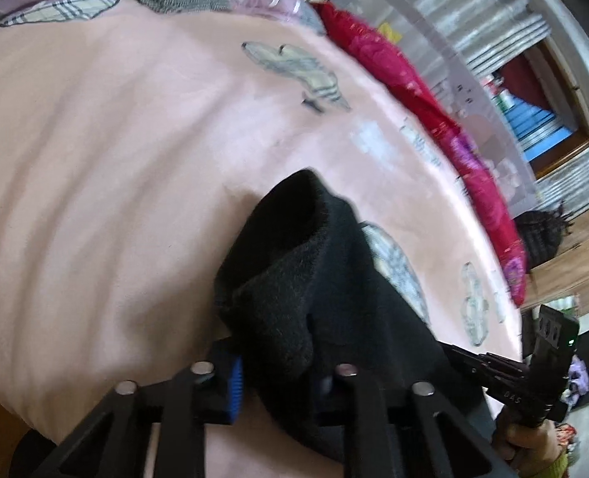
Taking depth into account, the surface at [219, 220] and the surface at [350, 138] are 24.7 centimeters apart.
Relative to the camera, the surface at [421, 129] sits at a depth of 76.6 centimeters.
The camera's distance to the surface at [219, 220] is greater than its distance to the surface at [270, 356] by 7.0 centimeters.
The photo places the surface at [119, 124] at a depth of 13.0 centimeters.
The surface at [479, 246] has a depth from the camera of 65.5 centimeters.
Along the camera's viewing axis, the surface at [236, 199] is 17.1 centimeters out.
The surface at [350, 138] lies at roughly 33.0 centimeters from the camera.
The distance of the surface at [270, 356] from the surface at [479, 246] is about 82.1 centimeters.
